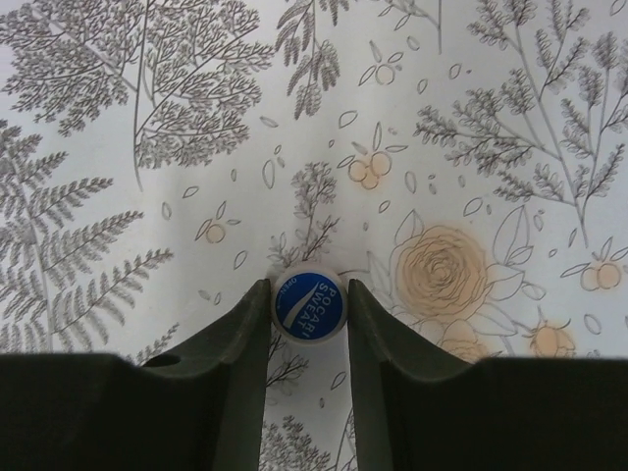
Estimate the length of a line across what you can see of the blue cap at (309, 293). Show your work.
Real size ≈ 2.7 cm
Edges: (309, 267), (309, 343)
Size in the image = 343 - 267 = 76 px
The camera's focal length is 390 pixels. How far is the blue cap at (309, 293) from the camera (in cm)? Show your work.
Distance from the camera = focal length · real size / size in the image = 390 · 2.7 / 76 = 13.9 cm
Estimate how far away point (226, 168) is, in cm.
15.4
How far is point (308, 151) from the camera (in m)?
0.156
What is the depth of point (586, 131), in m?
0.161
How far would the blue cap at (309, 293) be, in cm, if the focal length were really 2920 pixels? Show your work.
Distance from the camera = focal length · real size / size in the image = 2920 · 2.7 / 76 = 103.7 cm
